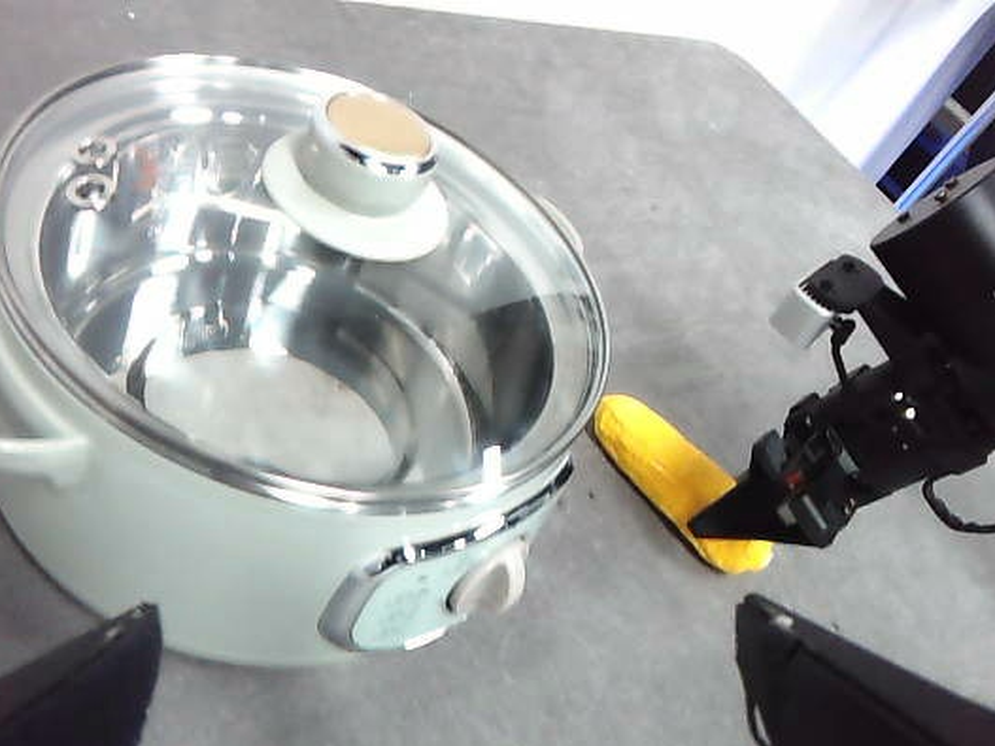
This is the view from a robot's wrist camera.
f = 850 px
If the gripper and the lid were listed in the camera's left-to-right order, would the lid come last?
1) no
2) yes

1) no

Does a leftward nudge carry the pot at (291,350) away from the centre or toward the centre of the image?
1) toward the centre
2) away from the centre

2) away from the centre

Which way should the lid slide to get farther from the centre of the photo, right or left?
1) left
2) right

1) left

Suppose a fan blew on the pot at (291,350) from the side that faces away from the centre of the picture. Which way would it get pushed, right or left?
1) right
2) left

1) right

